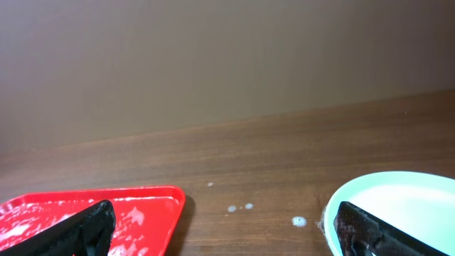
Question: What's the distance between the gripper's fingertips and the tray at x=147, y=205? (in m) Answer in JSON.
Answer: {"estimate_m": 0.332}

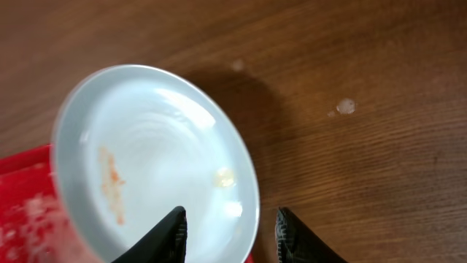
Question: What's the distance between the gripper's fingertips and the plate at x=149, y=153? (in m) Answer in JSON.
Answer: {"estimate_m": 0.137}

